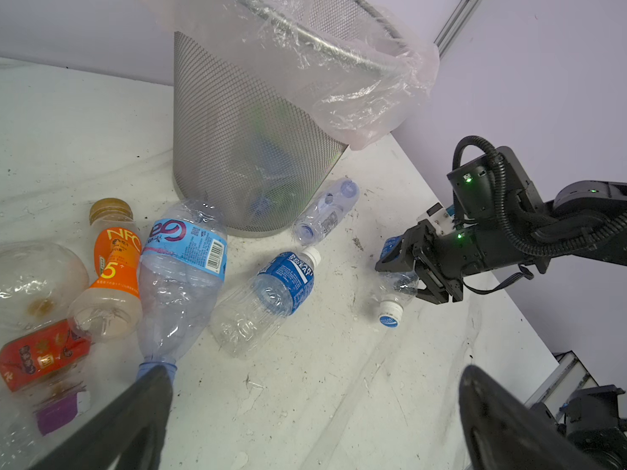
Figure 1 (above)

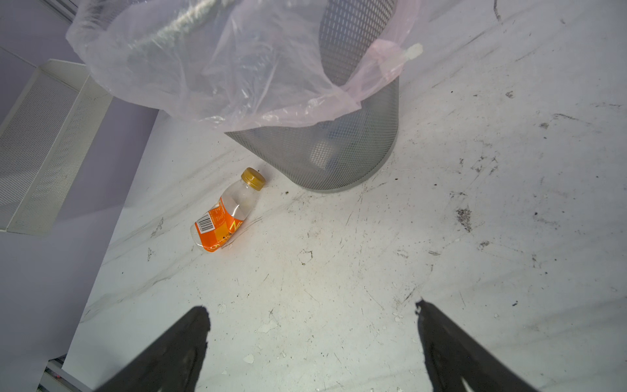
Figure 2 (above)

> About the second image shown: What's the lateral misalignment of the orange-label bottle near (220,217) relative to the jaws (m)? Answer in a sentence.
Laterally, the orange-label bottle near (220,217) lies away from the gripper tips by 0.157 metres left.
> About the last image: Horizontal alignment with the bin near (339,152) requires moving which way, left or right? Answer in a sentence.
To center on the bin near (339,152), the arm must translate right.
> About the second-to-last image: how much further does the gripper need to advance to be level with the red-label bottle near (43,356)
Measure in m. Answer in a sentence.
Projected onto the approach axis, the distance from the fingertips to the red-label bottle near (43,356) comes to 0.092 metres.
